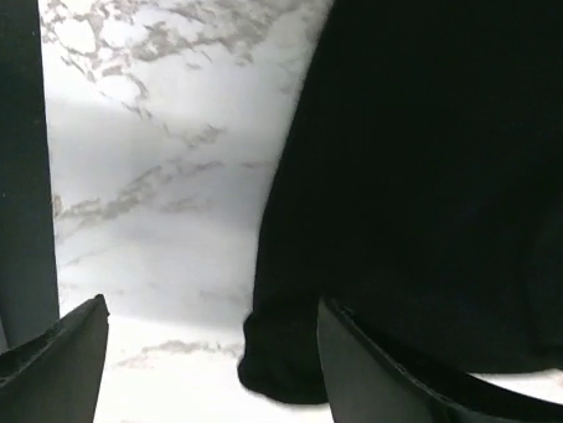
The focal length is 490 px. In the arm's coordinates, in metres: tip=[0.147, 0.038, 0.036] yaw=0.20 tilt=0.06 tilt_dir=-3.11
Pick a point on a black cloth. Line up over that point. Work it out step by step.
Black cloth: pixel (444, 194)
Where the gripper would land: (216, 240)
Error right in the picture ≈ 0.065 m
Error up in the picture ≈ 0.032 m
Picture right, in the arm's axes = (cos(yaw), sin(yaw)) = (cos(0.20), sin(0.20)) = (0.980, 0.199)
Picture up, in the arm's axes = (-sin(yaw), cos(yaw)) = (-0.199, 0.980)
Move = error right · picture right + error up · picture up = 0.065 · (0.980, 0.199) + 0.032 · (-0.199, 0.980) = (0.057, 0.044) m
Target = tip + move = (0.147, 0.038) + (0.057, 0.044) = (0.204, 0.082) m
Distance to move = √(0.057² + 0.044²) = 0.072 m
Lined up before moving (within 0.02 m)? 0.072 ≥ 0.02, so no
